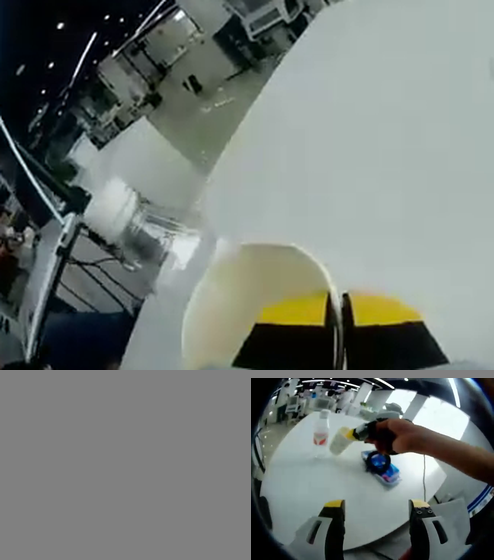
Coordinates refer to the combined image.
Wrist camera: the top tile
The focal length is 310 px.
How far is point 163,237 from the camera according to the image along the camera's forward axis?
0.160 meters

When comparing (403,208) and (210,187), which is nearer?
(403,208)

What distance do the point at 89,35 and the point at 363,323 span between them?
20.223ft

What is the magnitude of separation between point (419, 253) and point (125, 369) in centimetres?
41.4

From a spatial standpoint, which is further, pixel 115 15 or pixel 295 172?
pixel 115 15

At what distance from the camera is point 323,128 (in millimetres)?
380

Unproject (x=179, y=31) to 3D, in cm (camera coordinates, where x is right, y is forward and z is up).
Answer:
(-124.0, 449.0, 240.5)

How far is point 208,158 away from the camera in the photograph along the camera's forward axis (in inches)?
108.64

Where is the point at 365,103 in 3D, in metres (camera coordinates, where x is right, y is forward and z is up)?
(0.145, 0.353, 0.102)

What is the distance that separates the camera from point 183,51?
4592 millimetres

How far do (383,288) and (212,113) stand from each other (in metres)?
3.577

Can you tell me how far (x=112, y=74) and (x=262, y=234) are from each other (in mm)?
5633

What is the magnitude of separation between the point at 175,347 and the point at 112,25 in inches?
230.42

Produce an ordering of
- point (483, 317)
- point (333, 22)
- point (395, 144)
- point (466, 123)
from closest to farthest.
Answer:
point (483, 317) < point (466, 123) < point (395, 144) < point (333, 22)

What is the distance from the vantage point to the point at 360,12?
1.974 ft

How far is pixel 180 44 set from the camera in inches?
181.63

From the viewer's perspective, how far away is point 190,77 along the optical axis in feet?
15.374

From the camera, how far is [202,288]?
16.3 cm

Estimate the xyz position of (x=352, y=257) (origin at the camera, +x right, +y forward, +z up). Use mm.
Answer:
(82, 233, -60)

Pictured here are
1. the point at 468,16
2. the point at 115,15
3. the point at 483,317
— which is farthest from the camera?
the point at 115,15

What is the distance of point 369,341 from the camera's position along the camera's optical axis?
79mm

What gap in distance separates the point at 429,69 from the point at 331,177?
187mm

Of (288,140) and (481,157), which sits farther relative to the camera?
(288,140)
